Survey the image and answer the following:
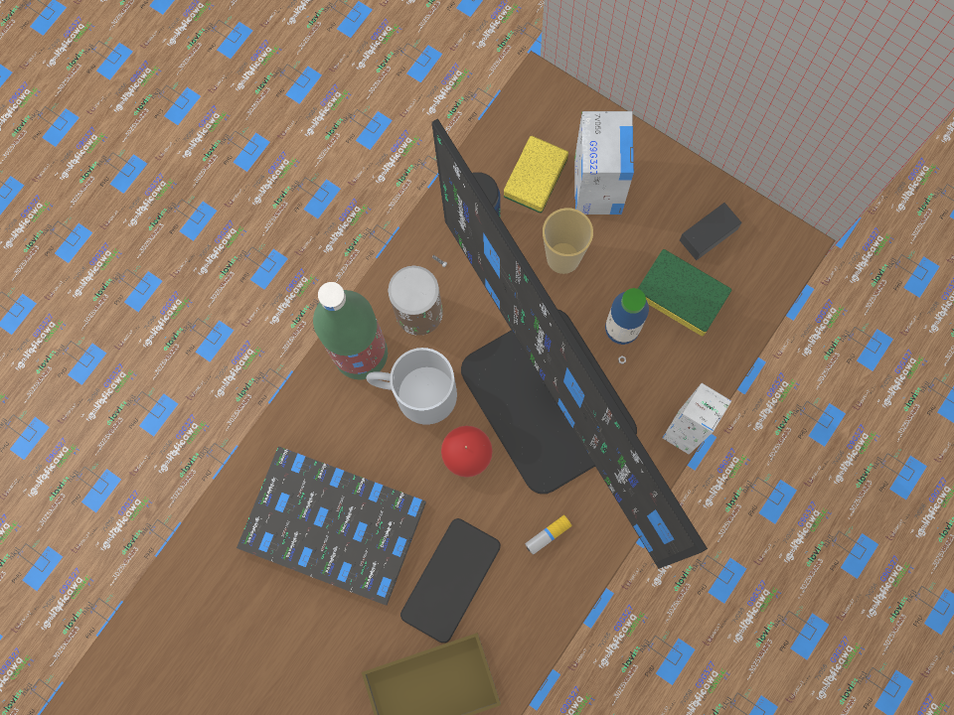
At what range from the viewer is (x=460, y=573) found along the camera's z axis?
1603 mm

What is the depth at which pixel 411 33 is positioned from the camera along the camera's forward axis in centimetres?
274.0

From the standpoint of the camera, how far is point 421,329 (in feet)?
5.403

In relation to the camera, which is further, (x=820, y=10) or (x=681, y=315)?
(x=681, y=315)

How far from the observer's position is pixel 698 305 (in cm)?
165.4

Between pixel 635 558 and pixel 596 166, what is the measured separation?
1.139m

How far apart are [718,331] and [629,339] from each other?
132 millimetres

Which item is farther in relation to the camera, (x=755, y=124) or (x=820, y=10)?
(x=755, y=124)

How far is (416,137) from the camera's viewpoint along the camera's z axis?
268.4 cm

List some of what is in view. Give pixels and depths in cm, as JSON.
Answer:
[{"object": "phone", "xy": [450, 580], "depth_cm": 160.1}, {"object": "bottle", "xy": [349, 332], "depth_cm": 146.5}]

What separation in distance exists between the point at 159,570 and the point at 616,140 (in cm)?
83.0

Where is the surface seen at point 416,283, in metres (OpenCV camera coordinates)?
(-0.078, -0.096, 1.573)

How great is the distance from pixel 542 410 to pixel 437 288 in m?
0.226

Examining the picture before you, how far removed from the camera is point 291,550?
1601 mm

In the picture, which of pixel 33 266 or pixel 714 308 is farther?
pixel 33 266

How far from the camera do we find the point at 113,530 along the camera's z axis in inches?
98.66

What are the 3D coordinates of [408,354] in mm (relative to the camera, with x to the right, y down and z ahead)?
(-88, -5, 1570)

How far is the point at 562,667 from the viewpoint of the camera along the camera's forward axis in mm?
2429
